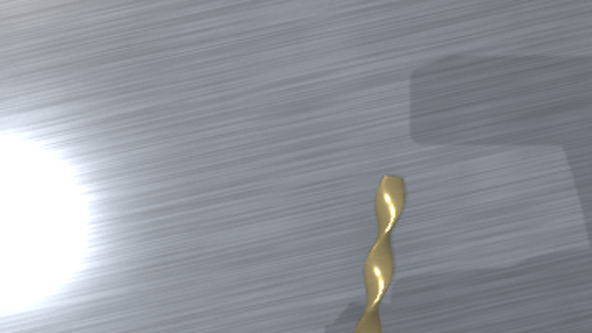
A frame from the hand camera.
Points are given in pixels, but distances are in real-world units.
How long would a straight line from the spot at (212, 284) to the spot at (223, 287) be?
Answer:
0.4 cm
How long would a straight line from the spot at (504, 79) to the spot at (236, 59) be?
Answer:
8.9 cm
How long would a straight line from the spot at (589, 291) to the spot at (496, 241) be?
Answer:
3.7 cm
Depth estimate for the spot at (589, 291), please.
Answer:
21.8 cm
I want to know how far the spot at (371, 23) is from the camera.
Answer:
21.0 cm
